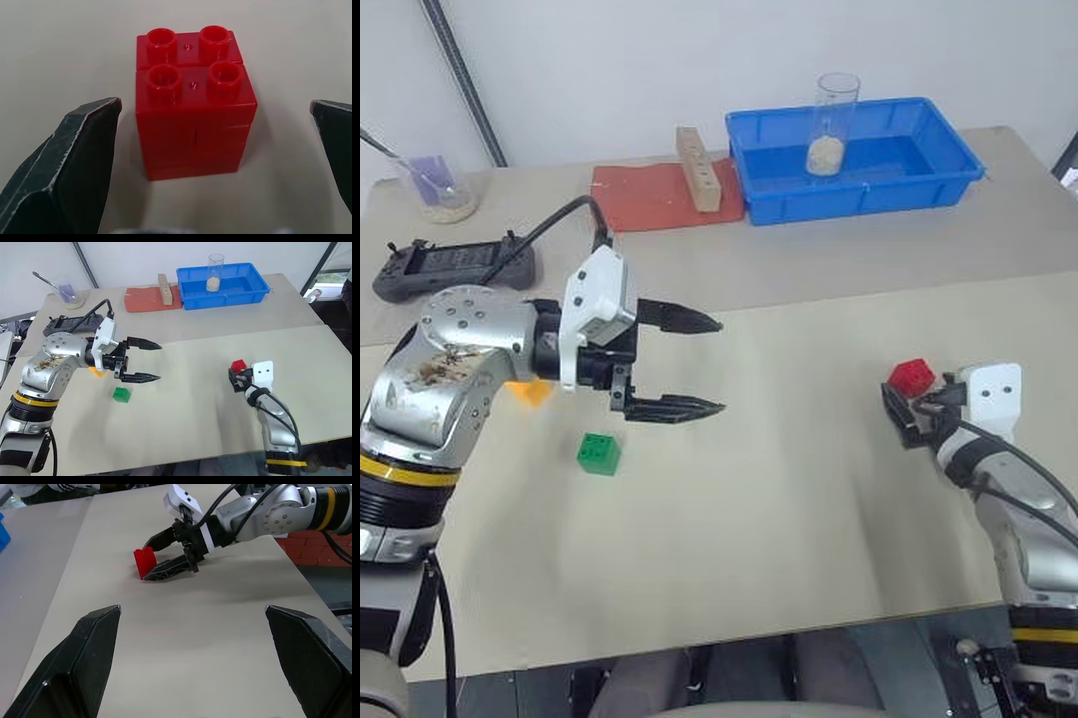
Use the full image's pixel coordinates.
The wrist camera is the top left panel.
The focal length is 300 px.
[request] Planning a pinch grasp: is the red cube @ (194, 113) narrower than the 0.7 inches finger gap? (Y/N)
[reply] N
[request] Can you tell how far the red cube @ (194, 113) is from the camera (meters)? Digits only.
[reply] 0.081
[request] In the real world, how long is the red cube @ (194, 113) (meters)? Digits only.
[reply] 0.048
